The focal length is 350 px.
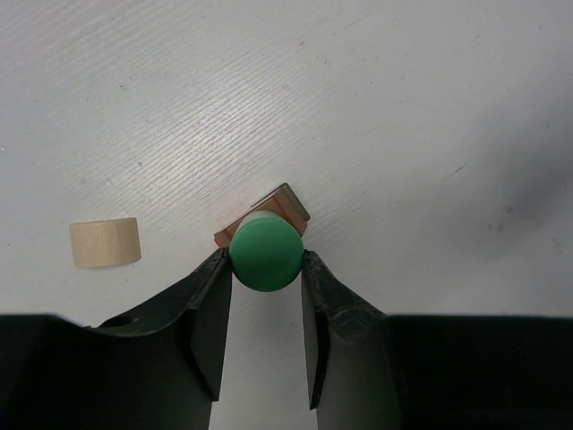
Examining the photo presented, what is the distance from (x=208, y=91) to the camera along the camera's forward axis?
0.24 meters

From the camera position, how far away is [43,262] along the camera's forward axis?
0.794 ft

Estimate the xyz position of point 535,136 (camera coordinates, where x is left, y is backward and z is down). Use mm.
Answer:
(-198, -269, -63)

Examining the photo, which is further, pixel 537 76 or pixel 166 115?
pixel 537 76

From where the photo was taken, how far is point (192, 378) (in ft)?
0.28

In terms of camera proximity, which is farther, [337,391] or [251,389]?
[251,389]

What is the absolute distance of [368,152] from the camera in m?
0.26

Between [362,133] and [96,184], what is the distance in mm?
192

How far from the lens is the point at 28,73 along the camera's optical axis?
0.764 ft

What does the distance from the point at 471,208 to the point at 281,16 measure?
0.20 metres

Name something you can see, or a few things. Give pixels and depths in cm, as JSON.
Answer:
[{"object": "wood block tower", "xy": [286, 202], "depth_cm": 21.4}, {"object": "green cylinder", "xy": [266, 249], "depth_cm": 13.6}]

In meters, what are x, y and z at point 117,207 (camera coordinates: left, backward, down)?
(0.113, -0.244, -0.008)

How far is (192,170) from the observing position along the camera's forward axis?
24.7 centimetres

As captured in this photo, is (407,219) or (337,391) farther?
(407,219)

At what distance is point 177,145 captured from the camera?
24.5 cm

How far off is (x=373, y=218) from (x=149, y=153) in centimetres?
16.8

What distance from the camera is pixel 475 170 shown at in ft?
0.87

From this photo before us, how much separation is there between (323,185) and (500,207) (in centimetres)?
14.0
